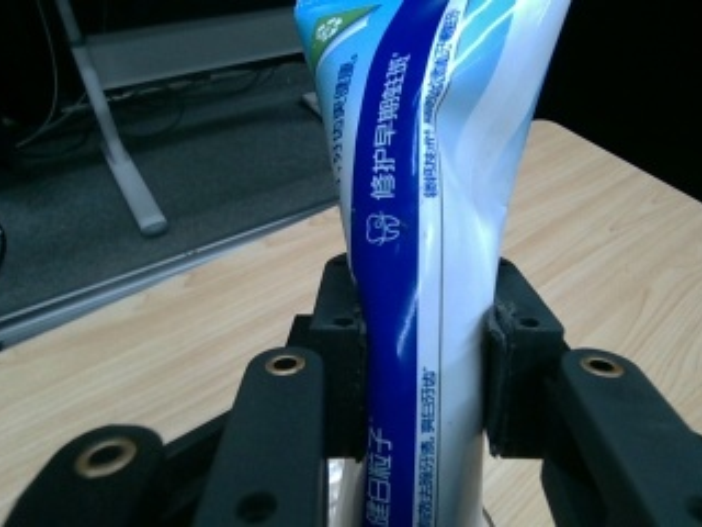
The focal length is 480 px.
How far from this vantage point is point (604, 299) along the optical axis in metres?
0.380

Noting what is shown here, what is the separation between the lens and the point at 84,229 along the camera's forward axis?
133.2 centimetres

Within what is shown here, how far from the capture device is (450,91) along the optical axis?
0.080 meters

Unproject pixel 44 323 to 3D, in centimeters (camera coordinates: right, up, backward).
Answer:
(-70.3, -13.9, -111.5)

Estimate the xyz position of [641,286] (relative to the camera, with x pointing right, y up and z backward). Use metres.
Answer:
(0.246, -0.020, -0.391)

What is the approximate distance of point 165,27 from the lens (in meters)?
1.381

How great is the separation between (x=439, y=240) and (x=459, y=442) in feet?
0.115

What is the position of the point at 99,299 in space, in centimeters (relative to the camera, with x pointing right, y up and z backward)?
(-60.7, -8.8, -117.2)

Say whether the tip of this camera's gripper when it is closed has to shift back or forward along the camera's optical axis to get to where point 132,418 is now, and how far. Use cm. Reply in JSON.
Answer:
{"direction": "forward", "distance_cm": 18.8}

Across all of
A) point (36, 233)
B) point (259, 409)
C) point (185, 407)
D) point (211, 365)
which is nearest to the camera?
point (259, 409)

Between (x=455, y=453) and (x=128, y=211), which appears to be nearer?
(x=455, y=453)

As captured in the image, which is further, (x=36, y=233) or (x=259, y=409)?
(x=36, y=233)

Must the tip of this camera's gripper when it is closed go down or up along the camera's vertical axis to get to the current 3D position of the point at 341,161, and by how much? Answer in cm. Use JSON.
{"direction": "up", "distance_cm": 2.6}

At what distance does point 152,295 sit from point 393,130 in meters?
0.331

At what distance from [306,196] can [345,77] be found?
4.631 ft

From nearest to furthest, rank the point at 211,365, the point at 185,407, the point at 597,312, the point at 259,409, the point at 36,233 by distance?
1. the point at 259,409
2. the point at 185,407
3. the point at 211,365
4. the point at 597,312
5. the point at 36,233

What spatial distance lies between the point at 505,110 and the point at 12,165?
1547 millimetres

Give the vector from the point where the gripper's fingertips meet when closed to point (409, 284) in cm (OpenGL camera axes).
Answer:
(-0.4, 0.4, 3.3)

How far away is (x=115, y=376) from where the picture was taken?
32.1 centimetres

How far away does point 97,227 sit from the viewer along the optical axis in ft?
4.408

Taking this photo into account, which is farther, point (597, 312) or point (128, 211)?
point (128, 211)

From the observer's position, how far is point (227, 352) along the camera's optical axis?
1.104 feet

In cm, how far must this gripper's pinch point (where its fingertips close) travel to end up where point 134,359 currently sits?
27.6

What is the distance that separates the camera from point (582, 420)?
62 millimetres

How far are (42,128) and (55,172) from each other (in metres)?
0.203

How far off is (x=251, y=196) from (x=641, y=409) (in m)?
1.462

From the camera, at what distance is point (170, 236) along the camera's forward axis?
133.2 cm
